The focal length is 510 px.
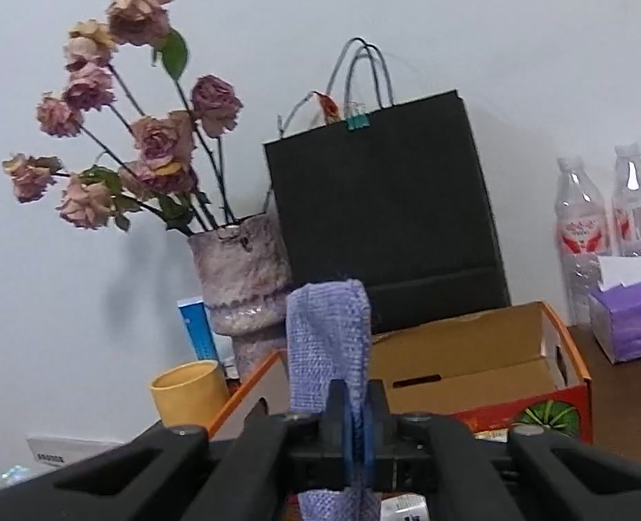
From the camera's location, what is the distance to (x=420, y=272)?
0.58 m

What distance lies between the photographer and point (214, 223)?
67.7 cm

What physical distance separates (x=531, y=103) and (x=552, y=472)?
24.83 inches

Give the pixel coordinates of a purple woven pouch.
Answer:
(327, 345)

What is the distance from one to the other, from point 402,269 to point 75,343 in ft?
2.54

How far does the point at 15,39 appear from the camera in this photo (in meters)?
0.91

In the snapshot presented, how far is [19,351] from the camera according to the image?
111.3 centimetres

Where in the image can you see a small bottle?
(406, 512)

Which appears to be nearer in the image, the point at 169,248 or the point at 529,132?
the point at 529,132

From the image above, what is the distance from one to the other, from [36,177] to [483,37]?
639 mm

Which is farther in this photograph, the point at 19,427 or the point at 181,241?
the point at 19,427

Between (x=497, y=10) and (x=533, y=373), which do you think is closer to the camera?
(x=533, y=373)

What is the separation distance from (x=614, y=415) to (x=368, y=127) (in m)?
0.40

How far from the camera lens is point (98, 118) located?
0.85m

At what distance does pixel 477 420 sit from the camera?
351 mm

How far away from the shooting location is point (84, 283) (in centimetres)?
96.4

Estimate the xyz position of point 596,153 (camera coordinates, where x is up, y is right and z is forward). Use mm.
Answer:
(139, 351, 586)

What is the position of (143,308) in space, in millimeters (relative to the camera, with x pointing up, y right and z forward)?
(-87, -327, 915)

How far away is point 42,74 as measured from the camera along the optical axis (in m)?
0.90
